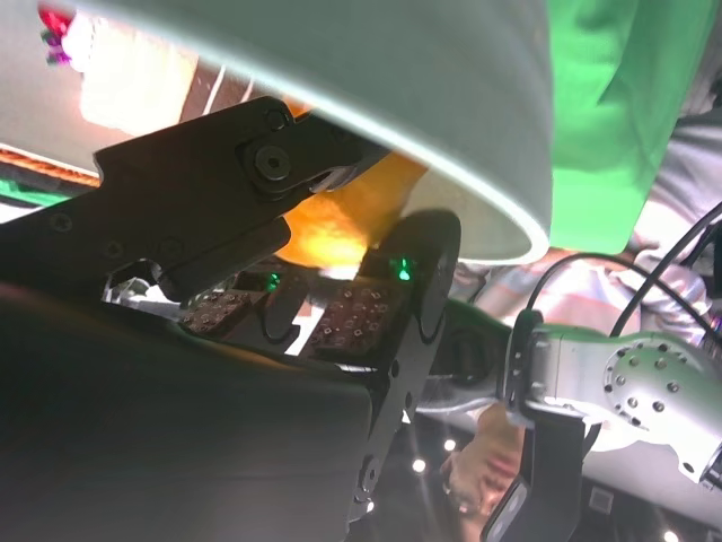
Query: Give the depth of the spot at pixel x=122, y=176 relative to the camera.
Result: 0.067 metres
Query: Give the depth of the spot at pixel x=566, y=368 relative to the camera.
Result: 0.269 metres
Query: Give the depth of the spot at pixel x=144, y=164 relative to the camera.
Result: 0.069 metres
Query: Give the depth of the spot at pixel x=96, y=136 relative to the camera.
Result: 0.193 metres
